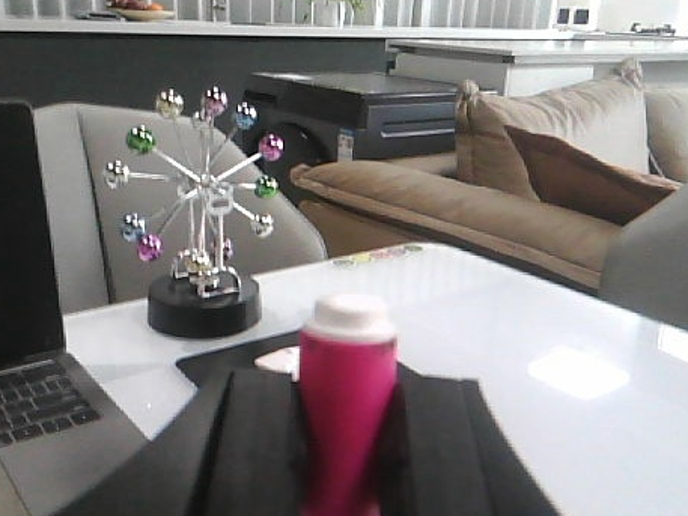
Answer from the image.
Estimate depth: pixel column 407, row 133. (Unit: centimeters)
194.3 centimeters
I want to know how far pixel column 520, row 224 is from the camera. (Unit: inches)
53.1 inches
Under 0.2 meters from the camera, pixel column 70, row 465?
No
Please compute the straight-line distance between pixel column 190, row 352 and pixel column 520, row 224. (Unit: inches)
34.0 inches
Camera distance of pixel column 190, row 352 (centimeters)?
62.4 centimeters
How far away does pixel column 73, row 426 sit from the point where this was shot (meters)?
0.491 meters
